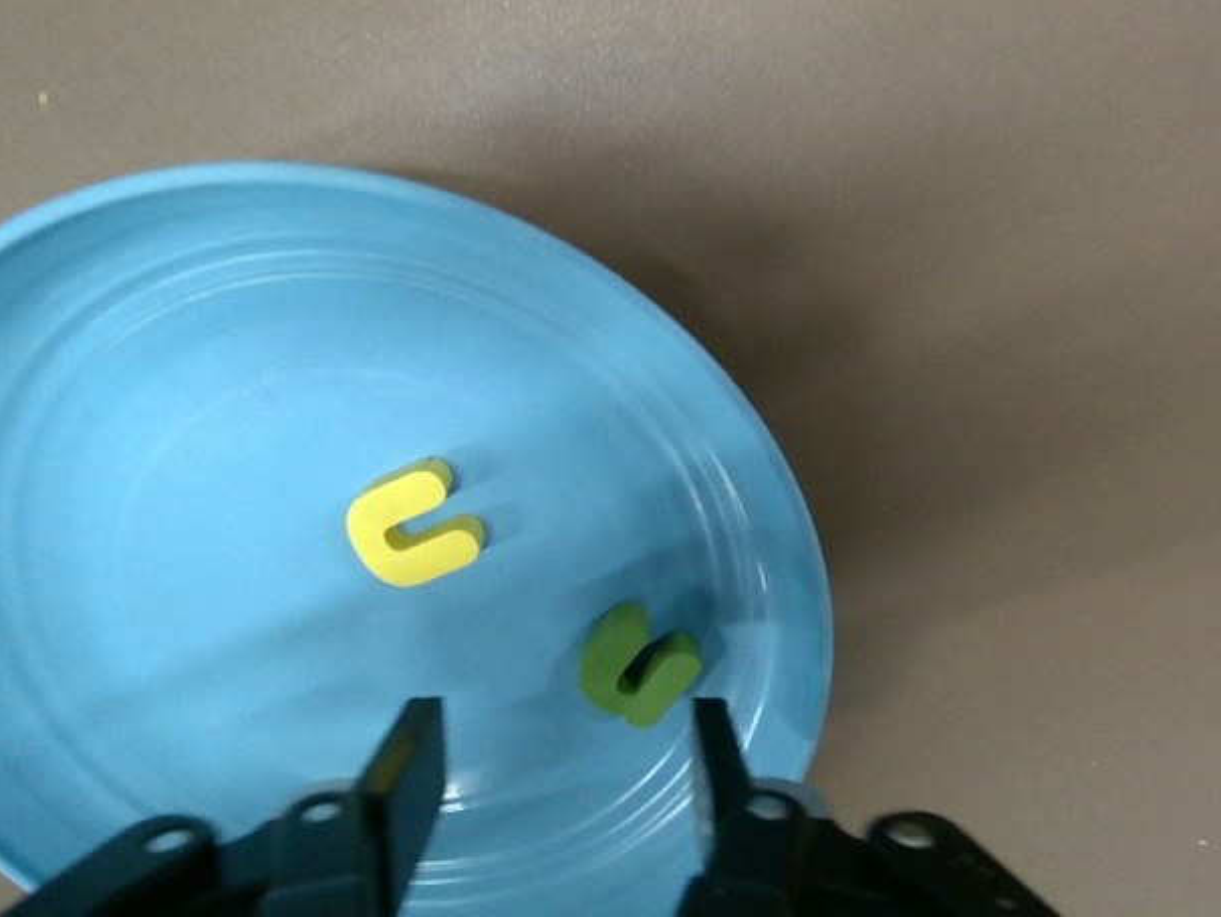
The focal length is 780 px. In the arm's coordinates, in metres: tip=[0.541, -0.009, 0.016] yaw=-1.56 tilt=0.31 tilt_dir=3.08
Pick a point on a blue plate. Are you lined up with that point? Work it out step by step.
Blue plate: at (168, 351)
Spot straight below the gripper: (570, 689)
Offset right in the image ≈ -0.075 m
Offset up in the image ≈ 0.081 m
Image right, in the arm's axes = (cos(yaw), sin(yaw)) = (cos(-1.56), sin(-1.56)) = (0.011, -1.000)
Image up, in the arm's axes = (-sin(yaw), cos(yaw)) = (1.000, 0.011)
Move = offset right · image right + offset up · image up = -0.075 · (0.011, -1.000) + 0.081 · (1.000, 0.011) = (0.080, 0.076) m
New position = tip + move = (0.541, -0.009) + (0.080, 0.076) = (0.621, 0.067) m
Length of the move = √(0.080² + 0.076²) = 0.110 m
Lined up (within 0.02 m)? 0.110 ≥ 0.02, so no
